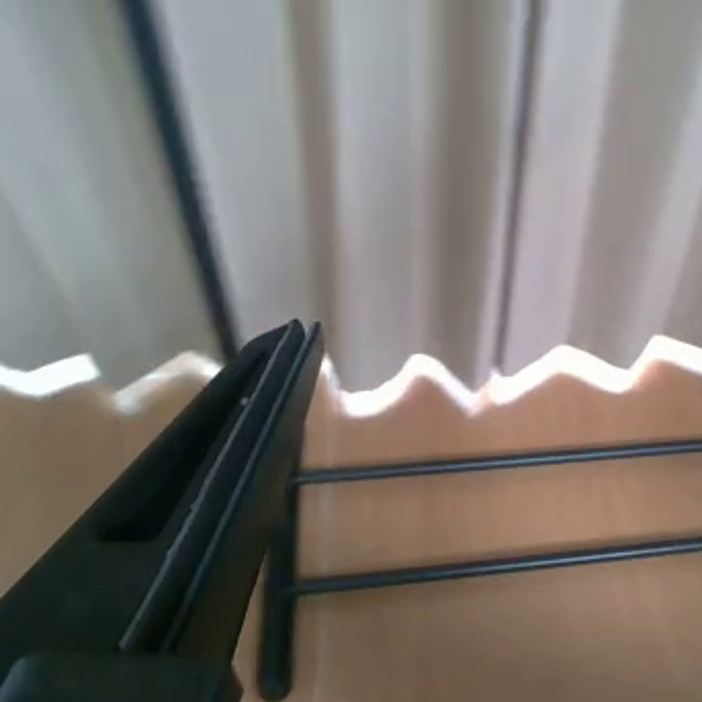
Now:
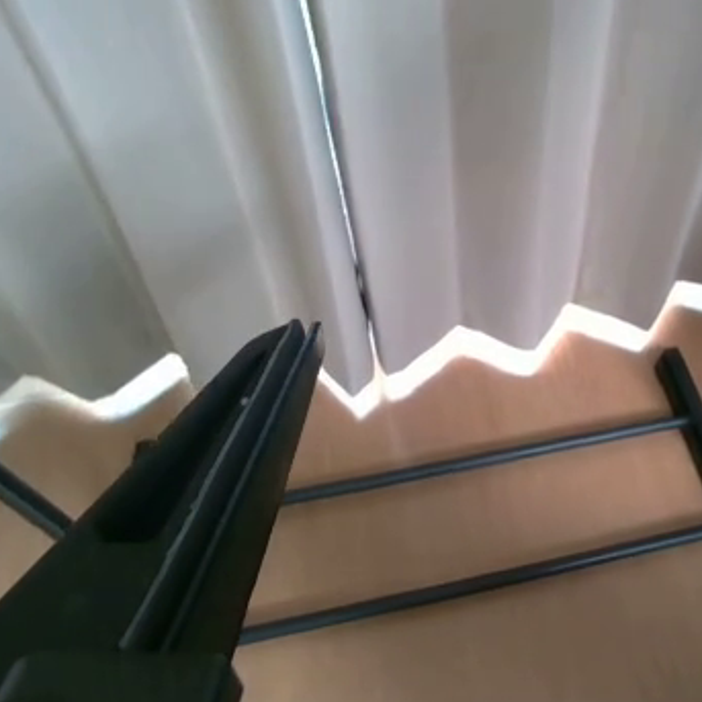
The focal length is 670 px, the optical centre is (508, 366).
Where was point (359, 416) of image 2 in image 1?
[472, 411]
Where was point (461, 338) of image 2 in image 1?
[564, 354]
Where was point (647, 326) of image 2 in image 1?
out of view
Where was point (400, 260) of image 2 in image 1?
[535, 267]
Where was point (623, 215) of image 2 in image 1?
out of view
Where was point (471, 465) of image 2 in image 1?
[573, 460]
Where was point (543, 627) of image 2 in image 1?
[641, 603]
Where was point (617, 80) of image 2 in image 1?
out of view
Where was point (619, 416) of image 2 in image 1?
out of view
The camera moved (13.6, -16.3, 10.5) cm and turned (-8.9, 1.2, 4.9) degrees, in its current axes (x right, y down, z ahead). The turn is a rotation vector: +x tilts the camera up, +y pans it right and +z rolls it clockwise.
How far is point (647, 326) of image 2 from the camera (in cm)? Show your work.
Match in image 1: out of view, so can't triangulate
Depth ≈ 108.6 cm
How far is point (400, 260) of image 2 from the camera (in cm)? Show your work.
Match in image 1: (535, 267)
Lens distortion: small
With the camera's turn undone = (535, 267) rotated by (8.9, -1.2, -4.9) degrees = (508, 156)
Disparity in x = 508 - 400 = 108 px
Pixels from centre = 508 - 508 = 0 px
Depth = (focal length · move right - pixels from centre · move ahead) / disparity = (670 · 13.6 - 0 · 10.5) / 108 = (9112 - 0) / 108 = 9112 / 108 = 84.4 cm
